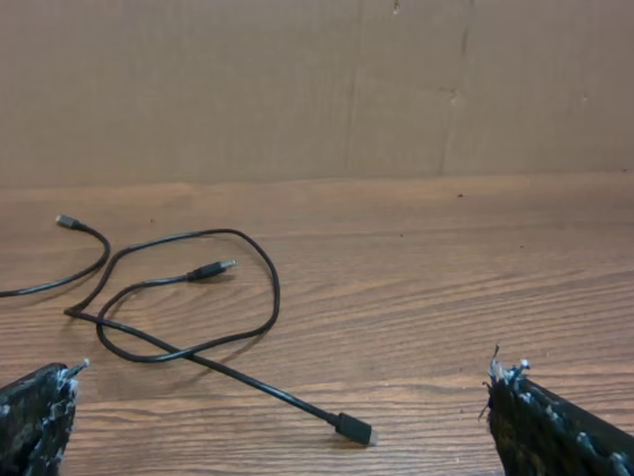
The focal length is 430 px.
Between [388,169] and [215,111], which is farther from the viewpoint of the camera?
[388,169]

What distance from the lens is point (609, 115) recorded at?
26.04 inches

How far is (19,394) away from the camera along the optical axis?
0.074 meters

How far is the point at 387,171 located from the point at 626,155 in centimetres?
38.6

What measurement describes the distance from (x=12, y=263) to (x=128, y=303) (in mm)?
151

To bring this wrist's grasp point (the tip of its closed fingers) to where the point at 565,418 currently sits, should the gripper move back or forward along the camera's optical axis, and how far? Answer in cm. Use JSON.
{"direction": "back", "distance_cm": 2.1}

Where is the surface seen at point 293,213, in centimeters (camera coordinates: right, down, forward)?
(-2.9, -3.0, 53.3)

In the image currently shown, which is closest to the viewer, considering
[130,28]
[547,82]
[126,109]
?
[130,28]

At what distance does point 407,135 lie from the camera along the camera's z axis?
0.626 meters

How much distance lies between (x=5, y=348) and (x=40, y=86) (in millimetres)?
358

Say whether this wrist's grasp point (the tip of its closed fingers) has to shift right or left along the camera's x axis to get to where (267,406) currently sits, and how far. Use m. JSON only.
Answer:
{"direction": "left", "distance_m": 0.027}

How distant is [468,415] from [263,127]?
43.7 cm

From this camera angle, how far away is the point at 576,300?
16.03 inches

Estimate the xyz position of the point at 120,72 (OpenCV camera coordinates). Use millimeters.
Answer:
(-247, -209, 524)

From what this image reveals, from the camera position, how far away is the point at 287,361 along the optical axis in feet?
1.059

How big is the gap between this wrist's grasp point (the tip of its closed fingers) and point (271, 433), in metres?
0.198

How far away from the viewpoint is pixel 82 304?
362mm

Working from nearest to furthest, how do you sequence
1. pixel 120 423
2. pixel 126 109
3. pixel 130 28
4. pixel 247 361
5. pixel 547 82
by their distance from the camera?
pixel 120 423
pixel 247 361
pixel 130 28
pixel 126 109
pixel 547 82

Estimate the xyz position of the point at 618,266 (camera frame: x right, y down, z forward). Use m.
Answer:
(0.311, 0.029, 0.460)

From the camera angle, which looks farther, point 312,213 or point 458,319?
point 312,213

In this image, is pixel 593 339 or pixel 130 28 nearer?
pixel 593 339

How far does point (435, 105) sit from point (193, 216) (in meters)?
0.366

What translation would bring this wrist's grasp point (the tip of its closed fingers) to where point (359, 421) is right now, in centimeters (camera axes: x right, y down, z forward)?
(3.3, 7.8, 17.0)

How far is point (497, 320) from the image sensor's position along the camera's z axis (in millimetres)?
377

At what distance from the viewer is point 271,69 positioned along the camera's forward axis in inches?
21.77

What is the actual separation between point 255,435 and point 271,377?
0.048 m

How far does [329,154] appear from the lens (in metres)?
0.620
